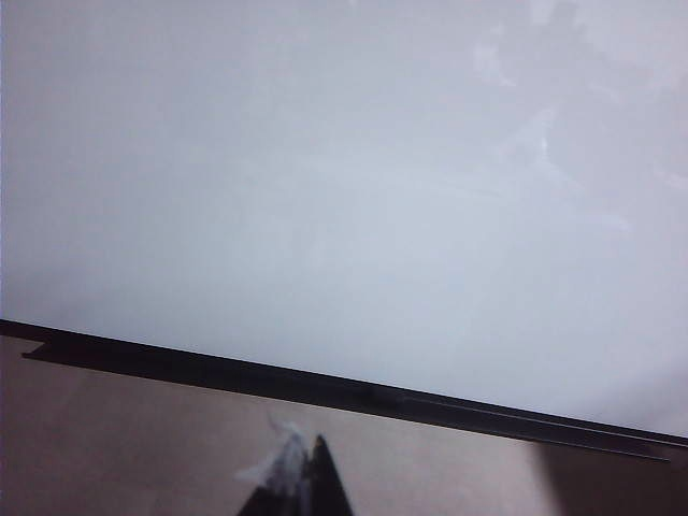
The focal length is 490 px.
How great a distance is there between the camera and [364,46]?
1.118 feet

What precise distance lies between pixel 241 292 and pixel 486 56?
0.890 feet

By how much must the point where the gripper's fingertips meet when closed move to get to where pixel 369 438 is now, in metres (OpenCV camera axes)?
(0.024, 0.124, 0.348)

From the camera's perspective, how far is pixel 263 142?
14.50 inches

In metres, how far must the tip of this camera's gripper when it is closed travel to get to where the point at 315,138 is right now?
0.303

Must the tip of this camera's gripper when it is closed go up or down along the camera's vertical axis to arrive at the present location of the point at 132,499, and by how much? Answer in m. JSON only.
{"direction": "down", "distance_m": 0.131}

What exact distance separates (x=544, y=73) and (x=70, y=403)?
45.1 cm

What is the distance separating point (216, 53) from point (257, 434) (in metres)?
0.303

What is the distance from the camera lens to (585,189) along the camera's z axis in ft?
1.305

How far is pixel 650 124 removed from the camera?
375 millimetres

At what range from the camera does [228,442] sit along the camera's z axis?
404 mm

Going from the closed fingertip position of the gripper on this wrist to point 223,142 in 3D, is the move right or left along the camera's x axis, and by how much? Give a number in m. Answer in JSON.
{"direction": "left", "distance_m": 0.089}

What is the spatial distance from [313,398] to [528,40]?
0.349m

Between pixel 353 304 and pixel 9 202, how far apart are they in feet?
0.943

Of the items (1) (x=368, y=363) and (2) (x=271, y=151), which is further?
(1) (x=368, y=363)

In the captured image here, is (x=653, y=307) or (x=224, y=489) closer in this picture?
(x=224, y=489)

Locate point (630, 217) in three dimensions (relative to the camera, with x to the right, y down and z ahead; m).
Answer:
(0.232, -0.035, 0.411)

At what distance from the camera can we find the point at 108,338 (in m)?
0.464

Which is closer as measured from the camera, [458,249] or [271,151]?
[271,151]

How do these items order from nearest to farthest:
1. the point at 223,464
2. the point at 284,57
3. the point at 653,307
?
the point at 284,57, the point at 223,464, the point at 653,307

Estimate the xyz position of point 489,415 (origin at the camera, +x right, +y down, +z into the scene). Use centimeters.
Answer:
(13.6, 15.6, 49.0)

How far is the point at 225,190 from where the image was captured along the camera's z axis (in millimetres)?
383

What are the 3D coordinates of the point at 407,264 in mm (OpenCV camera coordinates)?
(48, 5, 423)

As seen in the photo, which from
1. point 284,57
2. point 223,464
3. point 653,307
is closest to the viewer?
point 284,57

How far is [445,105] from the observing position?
1.191ft

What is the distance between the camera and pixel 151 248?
0.404m

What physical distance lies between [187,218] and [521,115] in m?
0.272
